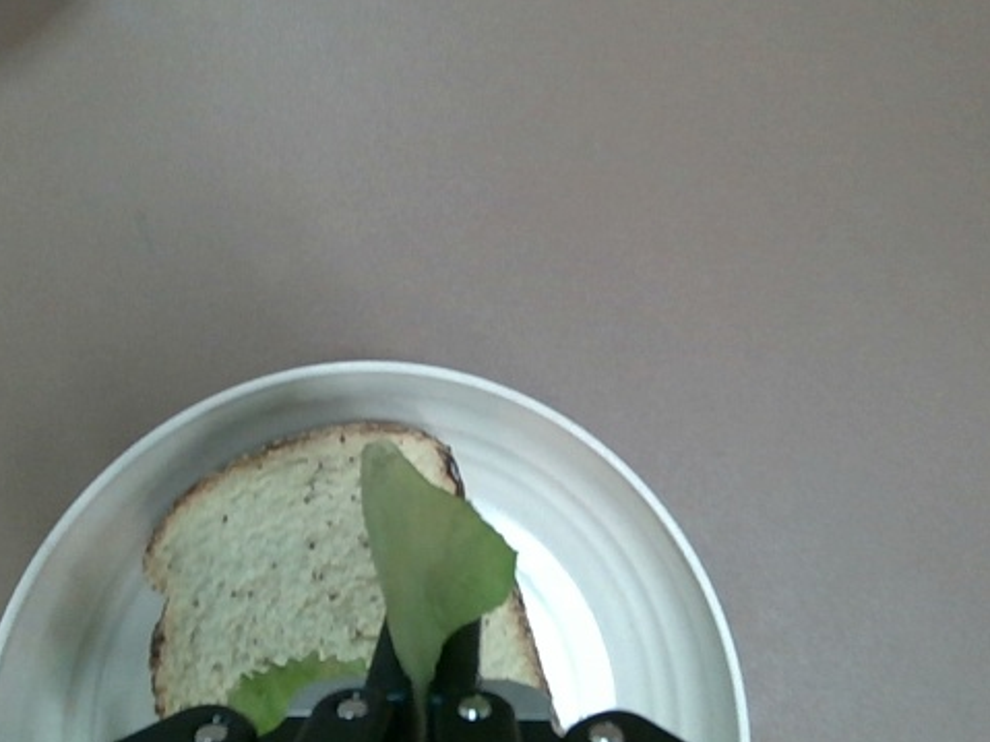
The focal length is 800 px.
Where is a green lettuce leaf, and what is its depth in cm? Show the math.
Pixel: (441, 563)
Edge pixels: (377, 571), (502, 541)
Size in the image = sqrt((502 - 377)**2 + (571 - 541)**2) = 129 px
Actual size ~ 2.3 cm
Distance from the camera = focal length * actual size / size in the image = 800 * 2.3 / 129 = 14.3 cm
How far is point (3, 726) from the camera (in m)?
0.203
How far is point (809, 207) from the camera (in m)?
0.263
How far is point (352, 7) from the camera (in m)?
0.272
